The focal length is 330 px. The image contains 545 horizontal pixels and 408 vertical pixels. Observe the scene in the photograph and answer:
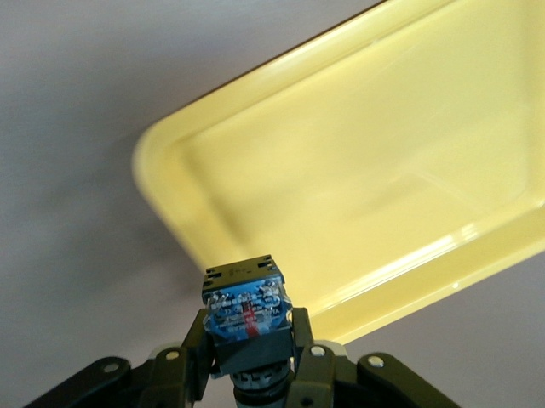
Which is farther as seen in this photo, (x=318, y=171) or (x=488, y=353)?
(x=488, y=353)

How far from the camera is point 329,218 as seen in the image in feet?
0.925

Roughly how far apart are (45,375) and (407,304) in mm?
350

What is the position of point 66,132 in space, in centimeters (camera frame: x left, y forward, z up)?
(13.5, 21.2, 4.8)

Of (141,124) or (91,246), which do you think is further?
(91,246)

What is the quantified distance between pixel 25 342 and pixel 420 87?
38.9 centimetres

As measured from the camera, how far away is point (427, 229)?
308 millimetres

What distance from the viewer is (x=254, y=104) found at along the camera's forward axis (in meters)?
0.224

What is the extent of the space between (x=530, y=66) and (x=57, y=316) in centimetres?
43.2

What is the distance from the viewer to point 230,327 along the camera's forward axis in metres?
0.133

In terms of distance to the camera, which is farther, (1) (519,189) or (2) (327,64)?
(1) (519,189)

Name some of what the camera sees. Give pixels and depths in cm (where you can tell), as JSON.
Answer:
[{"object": "blue-and-clear terminal block", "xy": [245, 316]}, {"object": "shallow yellow plastic tray", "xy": [357, 195], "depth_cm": 27.6}]

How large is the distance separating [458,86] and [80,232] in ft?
1.001

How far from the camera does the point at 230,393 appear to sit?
0.372 m

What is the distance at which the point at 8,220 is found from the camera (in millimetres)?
233

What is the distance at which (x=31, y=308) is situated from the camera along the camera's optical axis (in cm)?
27.2

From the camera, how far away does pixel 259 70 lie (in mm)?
196

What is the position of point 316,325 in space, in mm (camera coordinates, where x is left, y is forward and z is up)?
(-42, 330, -120)
